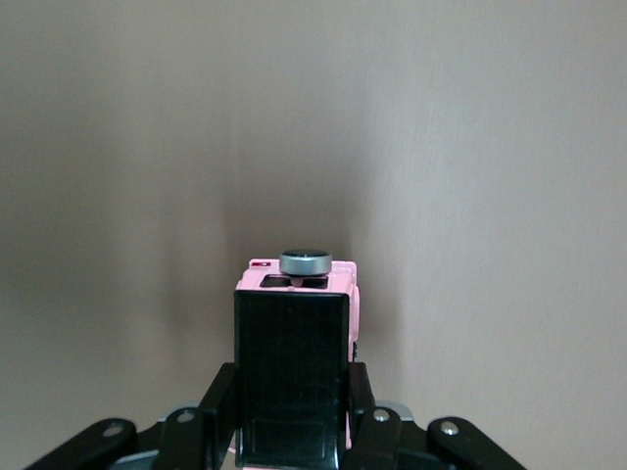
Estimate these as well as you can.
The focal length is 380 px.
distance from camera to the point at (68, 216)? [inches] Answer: The camera is 7.4 in from the point at (68, 216).
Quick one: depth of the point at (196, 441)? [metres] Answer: The camera is 0.099 m from the point at (196, 441).
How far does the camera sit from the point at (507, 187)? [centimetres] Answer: Roughly 17.2 cm.
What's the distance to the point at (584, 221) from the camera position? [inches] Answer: 6.7 in or so.
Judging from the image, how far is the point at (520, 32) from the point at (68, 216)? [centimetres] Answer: Roughly 22.9 cm in a straight line.
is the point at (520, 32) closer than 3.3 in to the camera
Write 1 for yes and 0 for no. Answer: 0
